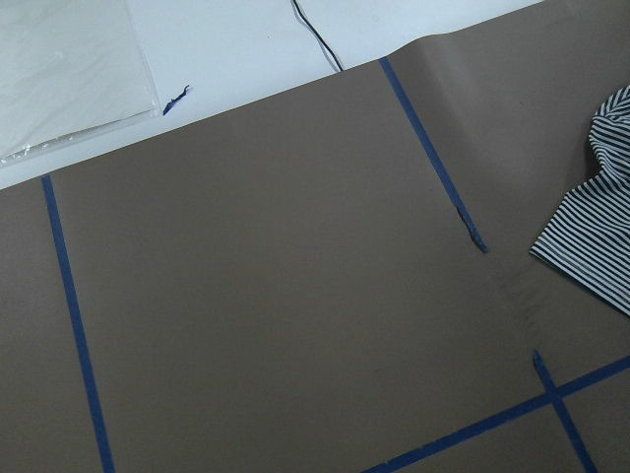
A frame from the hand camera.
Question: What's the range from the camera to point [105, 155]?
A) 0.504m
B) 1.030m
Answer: A) 0.504m

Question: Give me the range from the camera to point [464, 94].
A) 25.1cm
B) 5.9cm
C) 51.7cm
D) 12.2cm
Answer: C) 51.7cm

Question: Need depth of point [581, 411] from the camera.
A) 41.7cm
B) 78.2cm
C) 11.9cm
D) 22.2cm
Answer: A) 41.7cm

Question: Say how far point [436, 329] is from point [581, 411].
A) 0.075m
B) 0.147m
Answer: B) 0.147m

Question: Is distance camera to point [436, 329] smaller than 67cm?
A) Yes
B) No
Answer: A) Yes

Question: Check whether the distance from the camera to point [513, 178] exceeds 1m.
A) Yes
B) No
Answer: B) No

